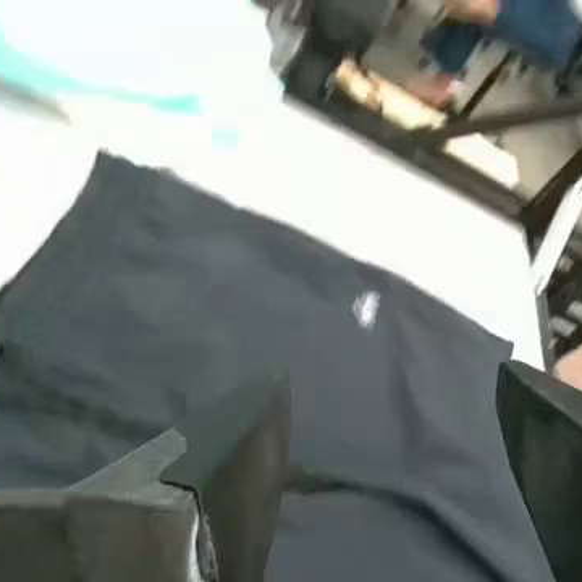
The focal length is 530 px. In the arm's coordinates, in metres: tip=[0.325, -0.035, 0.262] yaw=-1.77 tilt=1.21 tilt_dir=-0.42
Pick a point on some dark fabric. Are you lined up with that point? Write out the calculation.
Dark fabric: pixel (173, 298)
Where the gripper would land if lowered vertically: below the image
Offset right in the image ≈ -0.032 m
Offset up in the image ≈ 0.227 m
Image right, in the arm's axes = (cos(yaw), sin(yaw)) = (cos(-1.77), sin(-1.77)) = (-0.198, -0.980)
Image up, in the arm's axes = (-sin(yaw), cos(yaw)) = (0.980, -0.198)
Move = offset right × image right + offset up × image up = -0.032 × (-0.198, -0.980) + 0.227 × (0.980, -0.198) = (0.229, -0.014) m
Target = tip + move = (0.325, -0.035) + (0.229, -0.014) = (0.554, -0.049) m
Distance to move = √(0.229² + (-0.014)²) = 0.229 m
Lined up (within 0.02 m)? 0.229 ≥ 0.02, so no
